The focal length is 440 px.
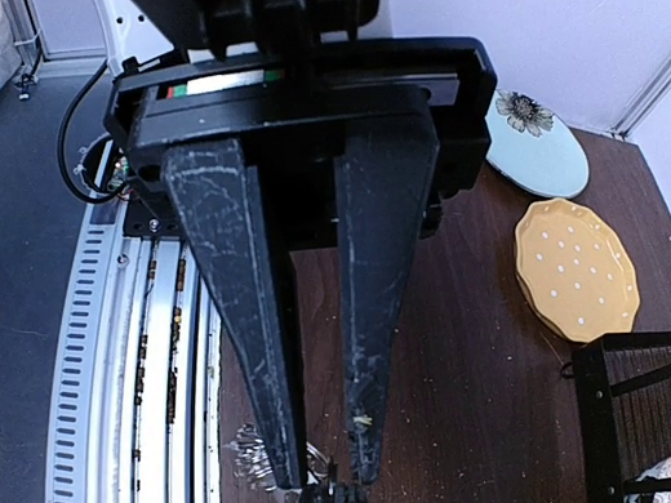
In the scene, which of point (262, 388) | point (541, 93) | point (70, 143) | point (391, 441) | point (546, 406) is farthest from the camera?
point (541, 93)

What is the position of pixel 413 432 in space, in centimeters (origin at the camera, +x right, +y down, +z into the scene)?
(7.1, 16.2, 36.6)

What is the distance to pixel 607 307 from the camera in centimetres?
46.0

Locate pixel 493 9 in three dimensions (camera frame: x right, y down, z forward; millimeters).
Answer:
(221, -338, 521)

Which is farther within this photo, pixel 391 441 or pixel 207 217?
pixel 391 441

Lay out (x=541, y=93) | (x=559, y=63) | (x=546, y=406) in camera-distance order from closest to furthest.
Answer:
(x=546, y=406) → (x=559, y=63) → (x=541, y=93)

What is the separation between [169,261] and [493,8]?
528mm

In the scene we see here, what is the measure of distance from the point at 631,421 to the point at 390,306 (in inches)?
19.42

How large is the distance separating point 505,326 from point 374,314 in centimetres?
39.2

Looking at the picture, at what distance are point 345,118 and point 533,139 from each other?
1.915 feet

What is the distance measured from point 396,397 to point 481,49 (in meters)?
0.334

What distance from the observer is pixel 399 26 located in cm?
54.7

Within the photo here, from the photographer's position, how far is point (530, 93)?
655 mm

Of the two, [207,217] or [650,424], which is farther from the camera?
[650,424]

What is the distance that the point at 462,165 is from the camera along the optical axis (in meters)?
0.127

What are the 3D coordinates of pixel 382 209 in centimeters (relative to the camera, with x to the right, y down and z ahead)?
(1.0, -0.9, 8.8)

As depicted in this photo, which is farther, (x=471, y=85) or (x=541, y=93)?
(x=541, y=93)

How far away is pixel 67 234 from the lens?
1.284 ft

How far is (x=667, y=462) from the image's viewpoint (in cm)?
30.5

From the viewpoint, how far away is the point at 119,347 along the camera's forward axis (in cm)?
35.2

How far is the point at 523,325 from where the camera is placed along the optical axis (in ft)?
1.440

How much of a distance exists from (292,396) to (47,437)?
344mm

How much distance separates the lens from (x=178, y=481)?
0.310 meters
